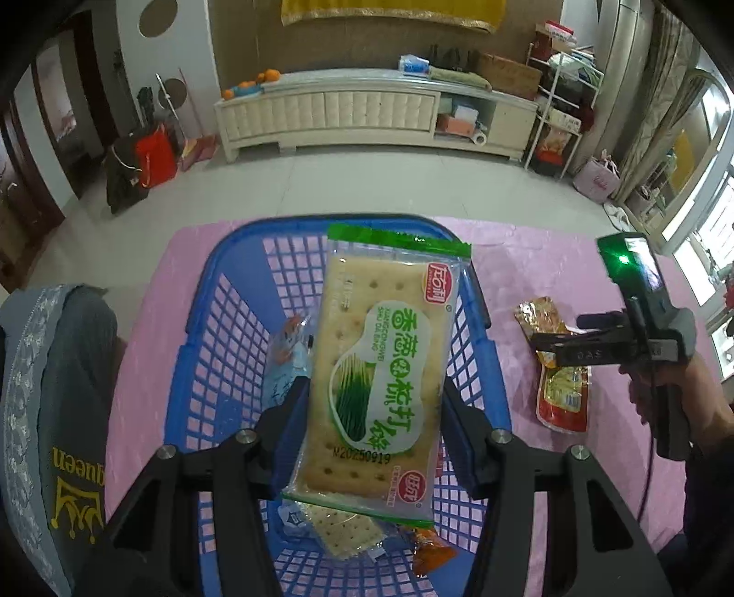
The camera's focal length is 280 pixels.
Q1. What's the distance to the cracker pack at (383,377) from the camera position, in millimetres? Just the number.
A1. 104

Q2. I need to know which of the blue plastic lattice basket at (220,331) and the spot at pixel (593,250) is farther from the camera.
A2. spot at pixel (593,250)

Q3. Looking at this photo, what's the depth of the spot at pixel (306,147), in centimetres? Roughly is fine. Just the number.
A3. 130

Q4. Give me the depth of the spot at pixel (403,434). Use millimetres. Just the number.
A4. 100

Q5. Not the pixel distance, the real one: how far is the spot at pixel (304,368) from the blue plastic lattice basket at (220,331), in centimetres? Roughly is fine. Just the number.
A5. 7

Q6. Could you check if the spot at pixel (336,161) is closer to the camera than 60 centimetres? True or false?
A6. False

